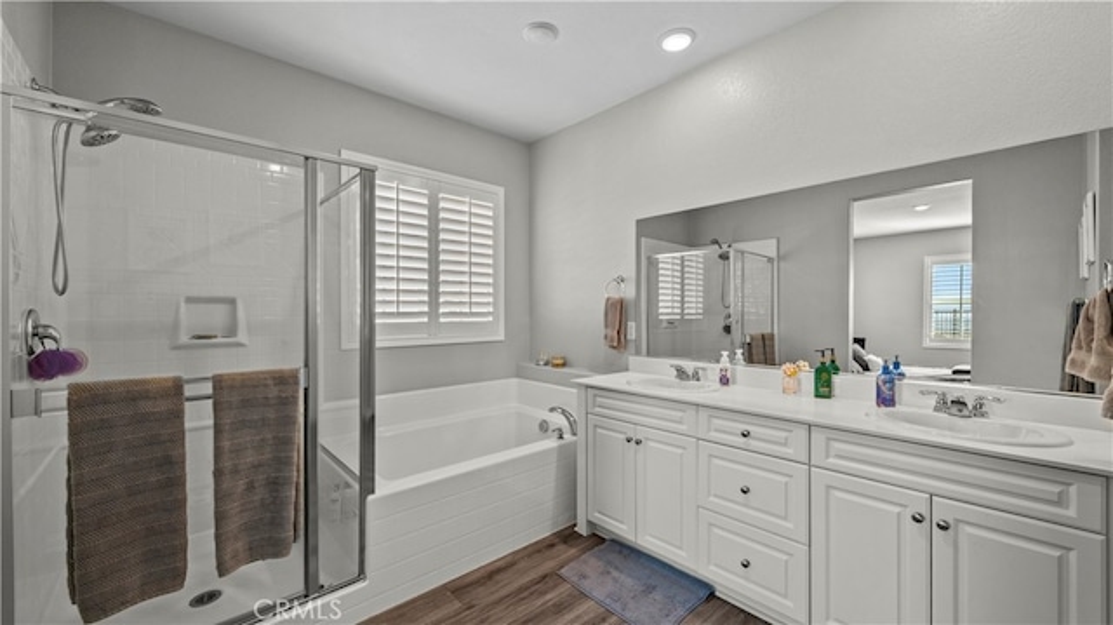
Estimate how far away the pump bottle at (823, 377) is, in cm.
203.7
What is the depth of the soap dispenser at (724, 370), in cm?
241.0
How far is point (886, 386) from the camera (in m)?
1.831
